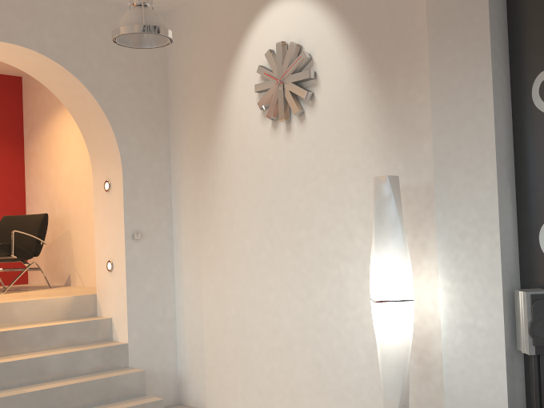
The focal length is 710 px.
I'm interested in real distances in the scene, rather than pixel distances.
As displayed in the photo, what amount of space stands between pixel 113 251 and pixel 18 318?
3.09 feet

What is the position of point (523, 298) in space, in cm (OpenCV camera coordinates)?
(131, 49, 368)

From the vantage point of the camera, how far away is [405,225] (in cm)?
453

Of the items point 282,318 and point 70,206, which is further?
point 70,206

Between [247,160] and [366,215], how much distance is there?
1281 mm

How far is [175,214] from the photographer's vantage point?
6.34 metres

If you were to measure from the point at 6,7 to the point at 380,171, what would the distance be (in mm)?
3114

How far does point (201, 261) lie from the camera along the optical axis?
6.07m

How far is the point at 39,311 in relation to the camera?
599cm

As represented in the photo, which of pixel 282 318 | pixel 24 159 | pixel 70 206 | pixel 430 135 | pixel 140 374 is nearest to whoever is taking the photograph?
pixel 430 135

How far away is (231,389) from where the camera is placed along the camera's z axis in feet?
18.9

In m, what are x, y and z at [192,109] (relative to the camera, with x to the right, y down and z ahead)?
(-0.69, -0.82, 6.16)

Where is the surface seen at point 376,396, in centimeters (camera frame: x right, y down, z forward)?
(69, 128, 469)

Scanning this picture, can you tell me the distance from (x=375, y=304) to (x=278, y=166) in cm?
167

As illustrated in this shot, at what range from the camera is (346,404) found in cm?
488

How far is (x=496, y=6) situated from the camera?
395cm

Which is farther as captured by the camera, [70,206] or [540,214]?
[70,206]

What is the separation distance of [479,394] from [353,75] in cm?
223

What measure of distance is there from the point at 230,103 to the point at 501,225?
105 inches

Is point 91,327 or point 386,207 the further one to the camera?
point 91,327

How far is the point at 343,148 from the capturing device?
4905mm

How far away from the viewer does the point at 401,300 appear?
4.04 m

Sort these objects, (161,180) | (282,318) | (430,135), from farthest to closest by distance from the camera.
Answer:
(161,180) → (282,318) → (430,135)
